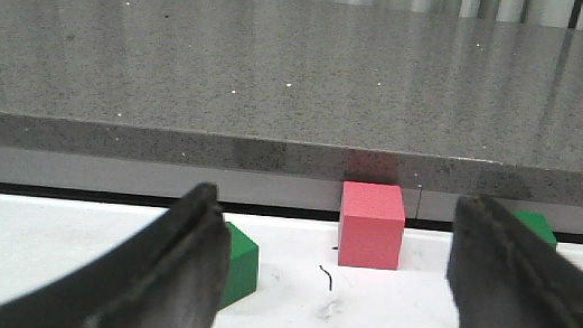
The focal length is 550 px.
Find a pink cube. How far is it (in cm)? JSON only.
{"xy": [372, 225], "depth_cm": 52.2}
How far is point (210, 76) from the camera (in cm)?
70.2
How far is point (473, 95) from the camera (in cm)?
74.7
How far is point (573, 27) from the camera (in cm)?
120.2
